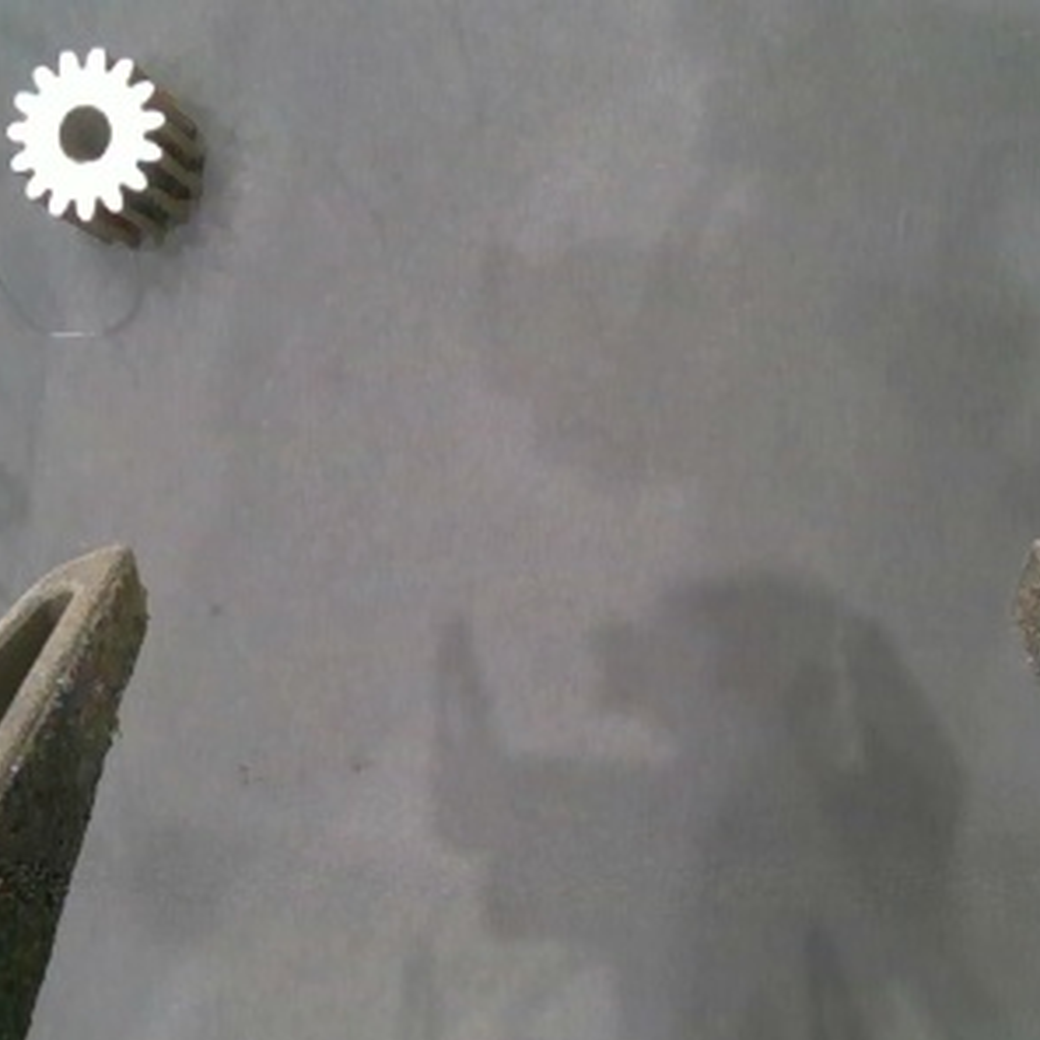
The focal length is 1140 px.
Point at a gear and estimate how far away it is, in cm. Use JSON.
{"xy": [103, 138], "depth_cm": 29.0}
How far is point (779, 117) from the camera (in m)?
0.275
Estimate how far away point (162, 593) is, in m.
0.311
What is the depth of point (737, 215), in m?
0.278
